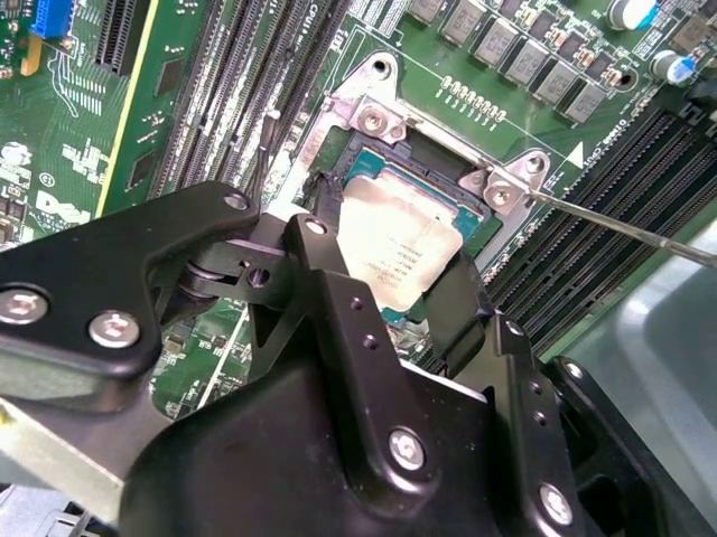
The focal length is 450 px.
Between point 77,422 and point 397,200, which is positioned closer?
point 77,422

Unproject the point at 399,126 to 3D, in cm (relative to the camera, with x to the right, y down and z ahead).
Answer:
(1.3, -4.2, 13.4)

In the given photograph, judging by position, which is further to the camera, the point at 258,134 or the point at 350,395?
the point at 258,134

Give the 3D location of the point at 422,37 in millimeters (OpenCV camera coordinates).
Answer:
(18, -63, 122)

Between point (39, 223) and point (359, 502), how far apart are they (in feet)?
0.533

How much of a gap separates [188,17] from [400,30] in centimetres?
5.6

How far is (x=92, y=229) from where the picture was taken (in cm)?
7.9

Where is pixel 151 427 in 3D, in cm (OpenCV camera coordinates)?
(-3.0, 2.4, 6.5)

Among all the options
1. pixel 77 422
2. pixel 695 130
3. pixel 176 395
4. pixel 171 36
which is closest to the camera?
pixel 77 422

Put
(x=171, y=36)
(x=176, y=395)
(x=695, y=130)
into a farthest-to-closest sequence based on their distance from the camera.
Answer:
(x=176, y=395)
(x=695, y=130)
(x=171, y=36)

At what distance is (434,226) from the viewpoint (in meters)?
0.140

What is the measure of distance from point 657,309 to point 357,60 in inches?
5.20

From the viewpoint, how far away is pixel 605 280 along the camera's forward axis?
0.521ft

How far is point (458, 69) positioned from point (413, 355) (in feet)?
0.360

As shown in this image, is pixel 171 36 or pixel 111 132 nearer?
pixel 171 36

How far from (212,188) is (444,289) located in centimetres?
8.2

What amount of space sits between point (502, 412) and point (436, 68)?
9.4 centimetres

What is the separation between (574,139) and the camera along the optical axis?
0.135 m

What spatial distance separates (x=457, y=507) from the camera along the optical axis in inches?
2.66

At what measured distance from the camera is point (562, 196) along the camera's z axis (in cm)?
14.4

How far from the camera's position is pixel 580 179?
14.1 cm

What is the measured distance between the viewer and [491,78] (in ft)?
0.417

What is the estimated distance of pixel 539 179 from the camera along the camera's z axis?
0.141m
